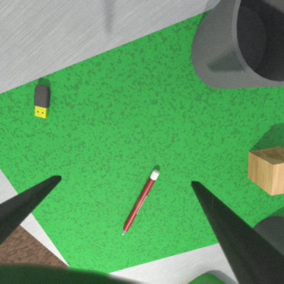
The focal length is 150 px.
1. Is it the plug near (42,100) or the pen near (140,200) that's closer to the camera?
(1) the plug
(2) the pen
1
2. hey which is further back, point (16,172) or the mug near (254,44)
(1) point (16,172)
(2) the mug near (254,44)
1
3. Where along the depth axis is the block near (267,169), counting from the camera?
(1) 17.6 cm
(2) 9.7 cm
1
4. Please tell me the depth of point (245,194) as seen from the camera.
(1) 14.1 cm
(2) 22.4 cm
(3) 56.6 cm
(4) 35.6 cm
2
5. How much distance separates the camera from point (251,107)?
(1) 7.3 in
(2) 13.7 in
1
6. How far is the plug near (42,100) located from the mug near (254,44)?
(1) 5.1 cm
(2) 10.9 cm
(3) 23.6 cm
3
